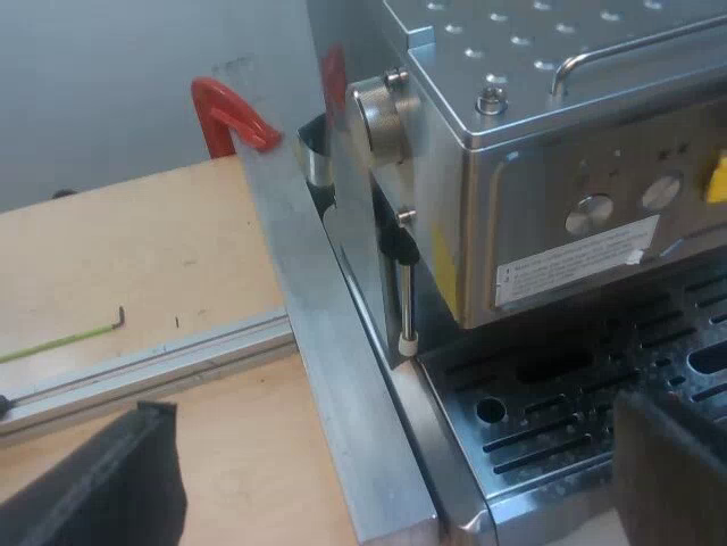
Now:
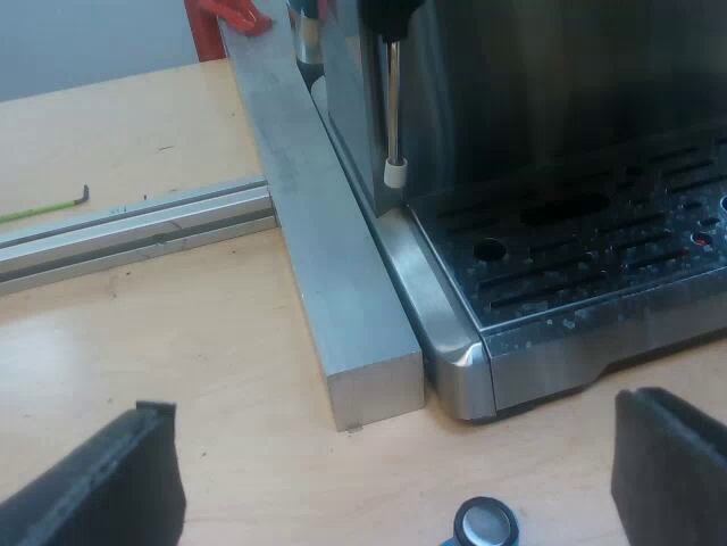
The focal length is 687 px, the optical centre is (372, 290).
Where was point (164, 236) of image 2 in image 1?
[200, 371]
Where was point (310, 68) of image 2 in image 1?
[320, 192]
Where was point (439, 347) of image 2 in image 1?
[451, 511]
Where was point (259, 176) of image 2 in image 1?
[281, 308]
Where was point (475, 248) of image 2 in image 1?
[478, 408]
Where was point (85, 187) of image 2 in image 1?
[120, 309]
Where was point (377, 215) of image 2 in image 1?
[392, 367]
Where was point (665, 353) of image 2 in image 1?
hidden
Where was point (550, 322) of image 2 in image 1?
[545, 488]
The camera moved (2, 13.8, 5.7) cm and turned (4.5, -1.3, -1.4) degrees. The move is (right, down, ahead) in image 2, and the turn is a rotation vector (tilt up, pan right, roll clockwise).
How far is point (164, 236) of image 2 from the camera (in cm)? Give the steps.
Same point in image 1: (200, 371)
Lens distortion: small
Without the rotation = (200, 371) rotated by (-4.5, 1.3, 1.4) degrees = (212, 422)
Disparity in y = 422 − 236 = 186 px
Pixels from centre = 422 − 290 = 132 px
Depth = (focal length × move down − pixels from centre × move ahead) / disparity = (687 × 13.8 − 132 × 5.7) / 186 = (9480.6 − 752.4) / 186 = 8728.2 / 186 = 46.9 cm
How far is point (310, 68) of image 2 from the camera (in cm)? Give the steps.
Same point in image 1: (320, 192)
Lens distortion: small
Without the rotation = (320, 192) rotated by (-4.5, 1.3, 1.4) degrees = (338, 246)
Disparity in y = 246 − 68 = 178 px
Pixels from centre = 246 − 290 = -44 px
Depth = (focal length × move down − pixels from centre × move ahead) / disparity = (687 × 13.8 − (-44) × 5.7) / 178 = (9480.6 − (-250.8)) / 178 = 9731.4 / 178 = 54.7 cm
